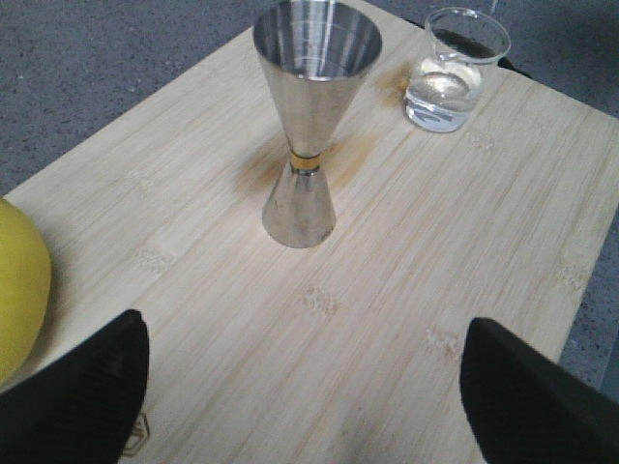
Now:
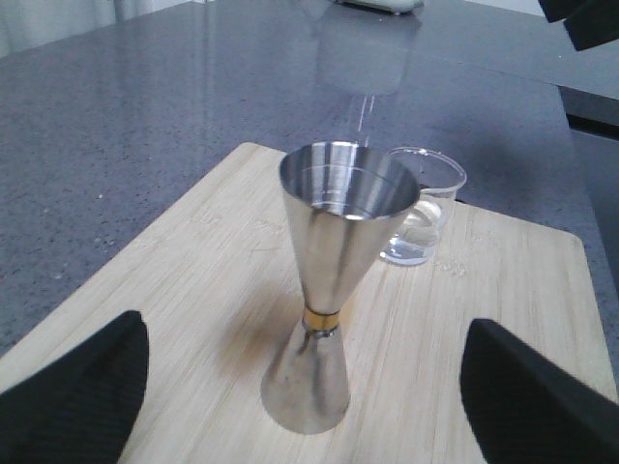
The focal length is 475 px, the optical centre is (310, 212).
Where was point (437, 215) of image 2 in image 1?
[476, 84]
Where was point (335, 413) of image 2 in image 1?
[314, 236]
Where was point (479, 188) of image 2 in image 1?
[563, 63]
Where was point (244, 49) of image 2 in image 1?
out of view
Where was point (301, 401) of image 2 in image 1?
[286, 221]
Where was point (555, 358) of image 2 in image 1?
[541, 238]
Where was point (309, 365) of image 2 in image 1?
[292, 196]
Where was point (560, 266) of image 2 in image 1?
[601, 158]
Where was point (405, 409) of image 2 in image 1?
[377, 247]
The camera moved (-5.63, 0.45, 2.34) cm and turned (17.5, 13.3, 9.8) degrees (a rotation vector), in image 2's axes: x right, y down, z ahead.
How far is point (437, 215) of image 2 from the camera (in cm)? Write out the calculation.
Same point in image 1: (476, 84)
Lens distortion: small
Corrected for the turn = (476, 84) rotated by (-17.5, -13.3, -9.8) degrees = (345, 219)
Disparity in x = 345 − 437 = -92 px
Pixels from centre = 345 − 310 = 35 px
Depth = (focal length × move right − pixels from centre × move ahead) / disparity = (475 × (-5.63) − 35 × 2.34) / (-92) = (-2674.25 − 81.9) / (-92) = -2756.15 / (-92) = 30.0 cm
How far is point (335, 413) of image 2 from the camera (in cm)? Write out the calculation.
Same point in image 1: (314, 236)
Lens distortion: small
Corrected for the turn = (314, 236) rotated by (-17.5, -13.3, -9.8) degrees = (216, 400)
Disparity in x = 216 − 335 = -119 px
Pixels from centre = 216 − 310 = -94 px
Depth = (focal length × move right − pixels from centre × move ahead) / disparity = (475 × (-5.63) − (-94) × 2.34) / (-119) = (-2674.25 − (-219.96)) / (-119) = -2454.29 / (-119) = 20.6 cm
